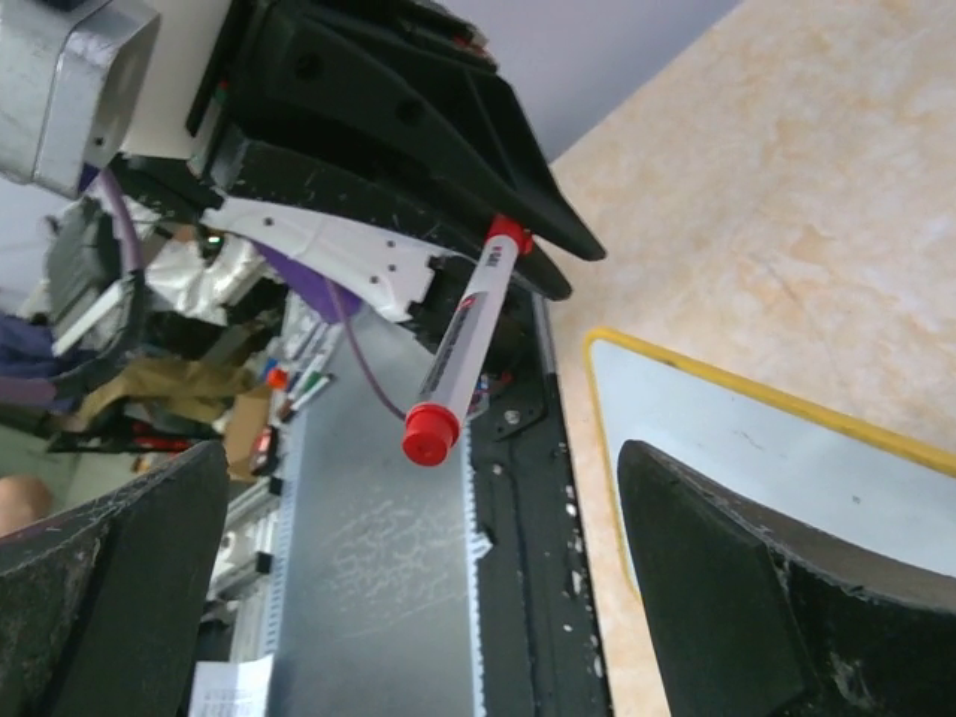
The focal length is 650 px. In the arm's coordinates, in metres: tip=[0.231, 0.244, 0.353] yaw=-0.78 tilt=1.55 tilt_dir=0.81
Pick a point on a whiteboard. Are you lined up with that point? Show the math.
Whiteboard: pixel (826, 478)
Going straight down, the gripper lands at: (896, 682)
Offset right in the picture ≈ 0.041 m (measured in the arm's xy plane; from this camera angle, the point appears left of the landing spot)
Offset up in the picture ≈ 0.043 m
Picture right, in the arm's axes = (cos(yaw), sin(yaw)) = (cos(-0.78), sin(-0.78)) = (0.711, -0.703)
Picture up, in the arm's axes = (-sin(yaw), cos(yaw)) = (0.703, 0.711)
Move = offset right × picture right + offset up × picture up = 0.041 × (0.711, -0.703) + 0.043 × (0.703, 0.711) = (0.059, 0.002) m
Target = tip + move = (0.231, 0.244) + (0.059, 0.002) = (0.290, 0.246) m
Length of the move = √(0.059² + 0.002²) = 0.059 m
Lined up (within 0.02 m)? 0.059 ≥ 0.02, so no
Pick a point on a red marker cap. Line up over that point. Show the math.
Red marker cap: pixel (430, 436)
Going straight down, the gripper lands at: (896, 682)
Offset right in the picture ≈ 0.021 m (measured in the arm's xy plane; from this camera angle, the point appears left of the landing spot)
Offset up in the picture ≈ -0.013 m (measured in the arm's xy plane; from this camera angle, the point appears above the landing spot)
Picture right, in the arm's axes = (cos(yaw), sin(yaw)) = (cos(-0.78), sin(-0.78)) = (0.711, -0.703)
Picture up, in the arm's axes = (-sin(yaw), cos(yaw)) = (0.703, 0.711)
Move = offset right × picture right + offset up × picture up = 0.021 × (0.711, -0.703) + (-0.013) × (0.703, 0.711) = (0.006, -0.024) m
Target = tip + move = (0.231, 0.244) + (0.006, -0.024) = (0.237, 0.220) m
Length of the move = √(0.006² + (-0.024)²) = 0.025 m
Lined up before the move (within 0.02 m)? 0.025 ≥ 0.02, so no
